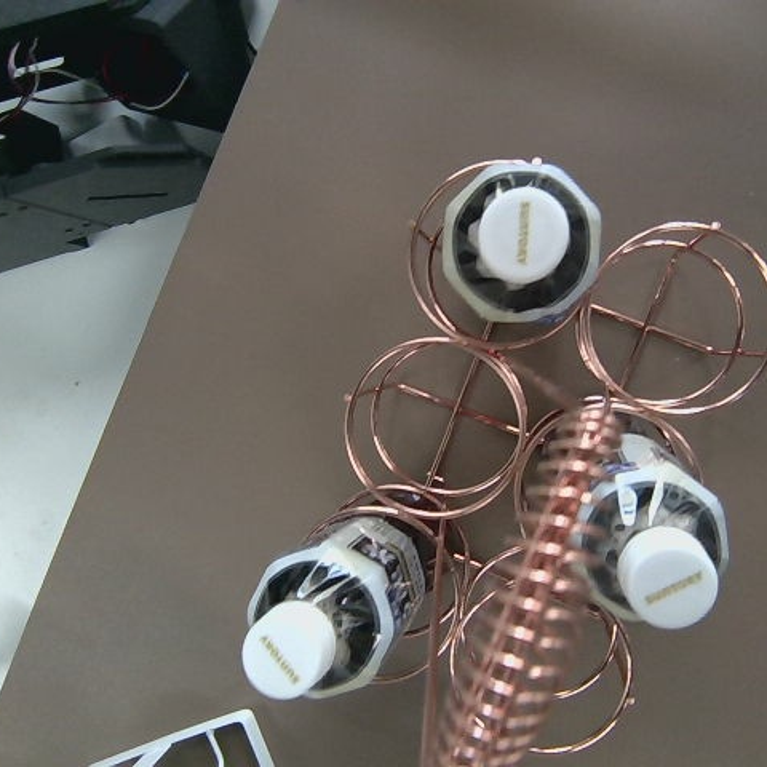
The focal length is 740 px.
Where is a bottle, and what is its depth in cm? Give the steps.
Pixel: (657, 544)
Edges: (617, 612), (691, 478)
Apparent span = √((691 − 617)² + (612 − 478)²) = 153 px
True span ≈ 6.1 cm
Depth = focal length × true span ÷ apparent span = 740 × 6.1 ÷ 153 = 29.5 cm
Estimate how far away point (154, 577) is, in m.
0.497
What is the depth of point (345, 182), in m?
0.465
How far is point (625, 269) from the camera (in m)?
0.448
